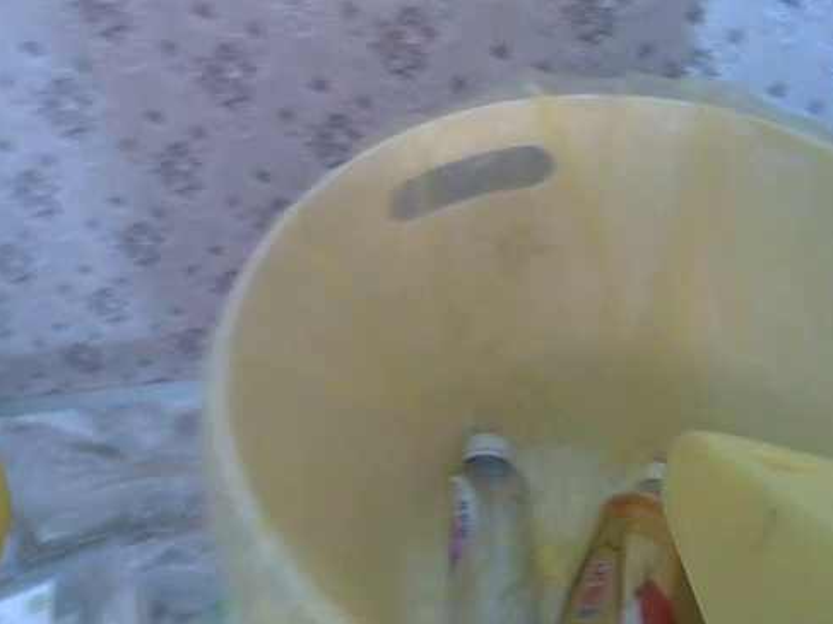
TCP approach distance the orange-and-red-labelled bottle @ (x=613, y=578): 176 mm
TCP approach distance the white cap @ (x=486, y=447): 286 mm
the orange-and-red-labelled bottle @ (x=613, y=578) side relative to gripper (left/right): right
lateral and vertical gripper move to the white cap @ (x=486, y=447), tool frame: 112 mm right; 274 mm down
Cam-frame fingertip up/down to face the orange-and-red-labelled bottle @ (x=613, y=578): down
